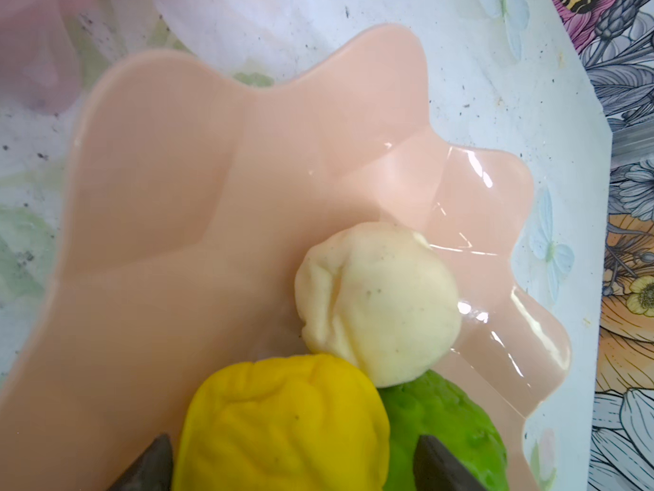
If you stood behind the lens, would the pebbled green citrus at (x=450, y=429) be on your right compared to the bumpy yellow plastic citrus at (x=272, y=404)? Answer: Yes.
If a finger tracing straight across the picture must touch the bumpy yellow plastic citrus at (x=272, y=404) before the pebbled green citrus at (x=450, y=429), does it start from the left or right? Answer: Left.
